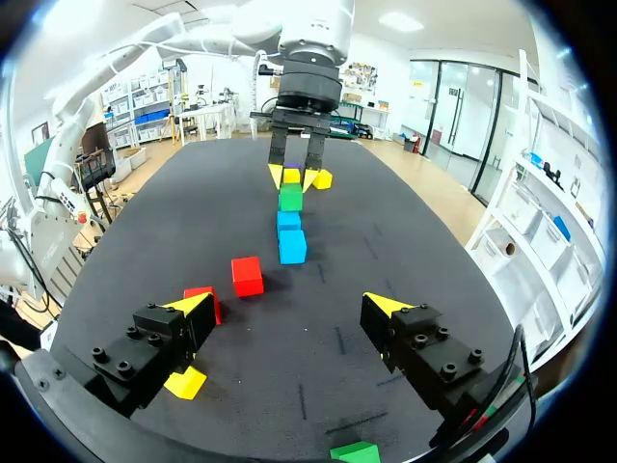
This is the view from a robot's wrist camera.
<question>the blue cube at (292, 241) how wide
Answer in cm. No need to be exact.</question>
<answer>3 cm</answer>
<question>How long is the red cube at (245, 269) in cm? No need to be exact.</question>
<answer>4 cm</answer>
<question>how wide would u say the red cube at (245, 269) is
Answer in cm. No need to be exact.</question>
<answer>3 cm</answer>
